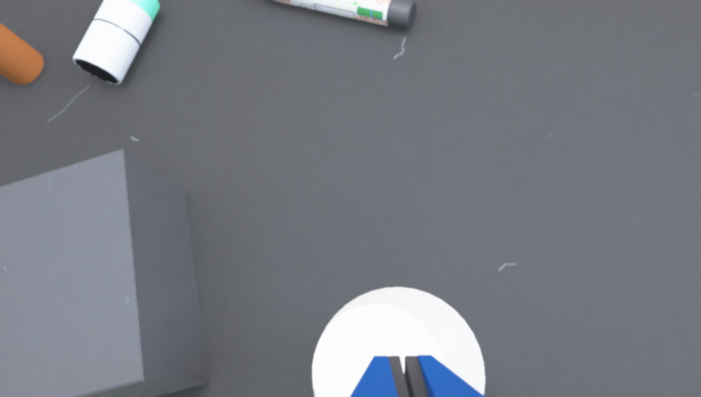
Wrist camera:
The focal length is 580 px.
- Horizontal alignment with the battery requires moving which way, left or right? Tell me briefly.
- The lateral correction needed for the battery is to the left.
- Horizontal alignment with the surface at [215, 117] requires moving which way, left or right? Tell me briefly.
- The lateral correction needed for the surface at [215, 117] is to the left.
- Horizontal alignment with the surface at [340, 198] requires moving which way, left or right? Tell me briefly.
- The lateral correction needed for the surface at [340, 198] is to the left.
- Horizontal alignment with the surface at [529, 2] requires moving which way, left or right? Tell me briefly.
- The lateral correction needed for the surface at [529, 2] is to the right.
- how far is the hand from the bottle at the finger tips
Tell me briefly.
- From the end effector fingertips to the bottle it is 3.5 cm.
